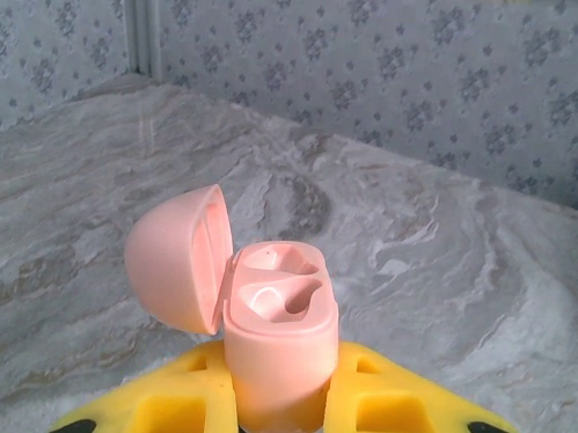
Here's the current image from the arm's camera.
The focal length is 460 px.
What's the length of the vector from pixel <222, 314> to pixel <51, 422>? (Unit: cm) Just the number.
28.9

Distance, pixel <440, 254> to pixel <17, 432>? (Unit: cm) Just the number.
39.9

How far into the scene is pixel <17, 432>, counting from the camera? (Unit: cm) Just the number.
28.8

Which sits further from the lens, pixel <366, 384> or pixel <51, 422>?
pixel <51, 422>

